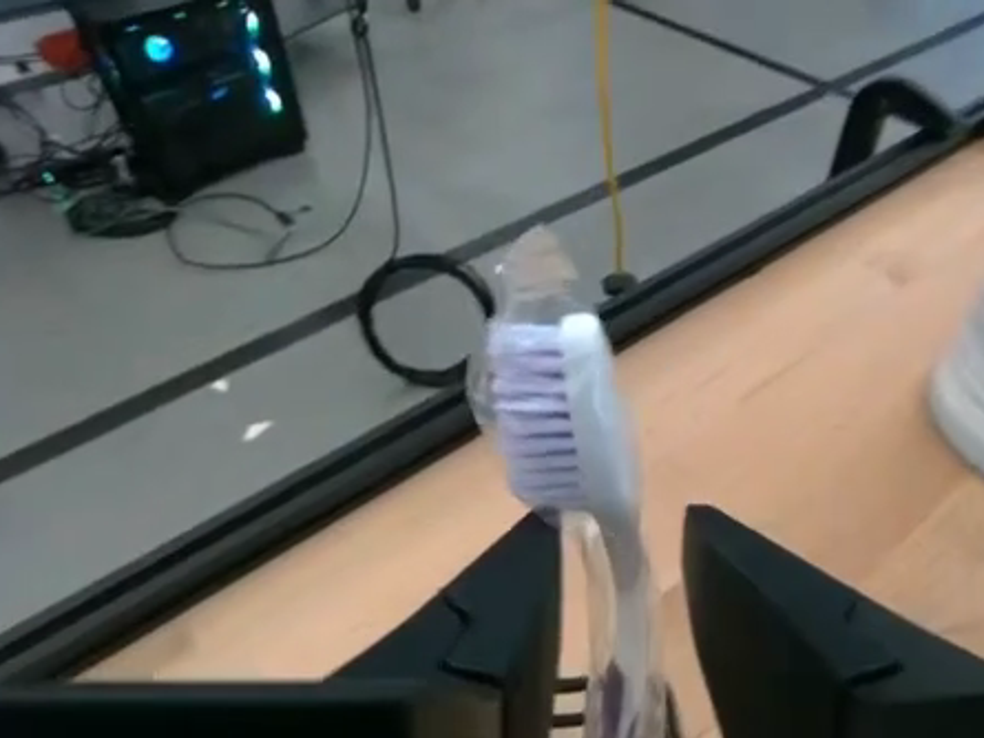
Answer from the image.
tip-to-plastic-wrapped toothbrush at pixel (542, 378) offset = 1.1 centimeters left / 2.6 centimeters up / 0.5 centimeters back
